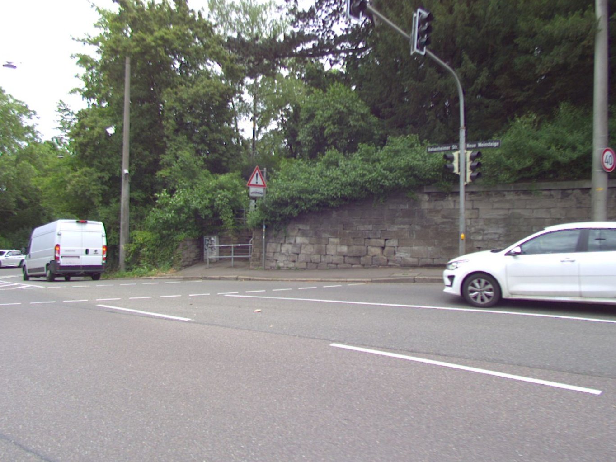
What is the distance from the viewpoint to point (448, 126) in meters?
16.7

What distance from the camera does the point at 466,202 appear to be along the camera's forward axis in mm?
12960

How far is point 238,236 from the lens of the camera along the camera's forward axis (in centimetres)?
2106

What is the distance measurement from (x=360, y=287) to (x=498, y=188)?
5.12 meters

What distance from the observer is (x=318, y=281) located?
1340 centimetres

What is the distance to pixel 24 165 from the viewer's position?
1549 inches

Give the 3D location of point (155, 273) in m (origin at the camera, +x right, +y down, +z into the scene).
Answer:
(-6.27, 1.71, 18.28)

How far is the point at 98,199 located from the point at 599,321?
69.6 feet

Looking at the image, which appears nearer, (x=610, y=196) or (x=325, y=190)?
(x=610, y=196)

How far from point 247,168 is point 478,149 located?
75.5ft

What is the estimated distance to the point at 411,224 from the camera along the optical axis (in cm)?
1420

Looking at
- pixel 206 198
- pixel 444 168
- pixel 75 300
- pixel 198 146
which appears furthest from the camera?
pixel 198 146

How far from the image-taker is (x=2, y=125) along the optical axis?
40655 millimetres

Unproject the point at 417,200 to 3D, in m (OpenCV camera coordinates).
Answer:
(3.41, -0.95, 14.25)

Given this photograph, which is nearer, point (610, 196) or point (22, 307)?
point (22, 307)

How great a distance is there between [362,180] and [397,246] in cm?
229

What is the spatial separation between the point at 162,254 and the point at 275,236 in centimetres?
614

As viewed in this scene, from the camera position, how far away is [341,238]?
14.8 meters

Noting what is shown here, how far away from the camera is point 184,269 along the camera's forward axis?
62.3 feet

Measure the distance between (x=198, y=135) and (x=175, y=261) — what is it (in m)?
6.51

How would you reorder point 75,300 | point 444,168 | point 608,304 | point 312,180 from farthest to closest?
point 312,180
point 444,168
point 75,300
point 608,304

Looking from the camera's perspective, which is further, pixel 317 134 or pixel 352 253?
pixel 317 134

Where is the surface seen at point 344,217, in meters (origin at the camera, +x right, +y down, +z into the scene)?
(1.19, -0.42, 14.89)
